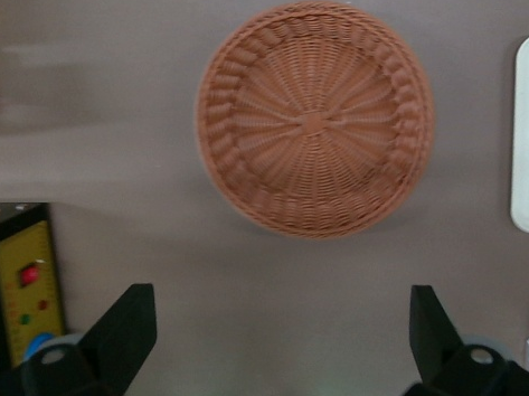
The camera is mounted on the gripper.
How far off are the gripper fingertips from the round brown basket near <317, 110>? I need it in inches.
About 16.6 inches from the round brown basket near <317, 110>.
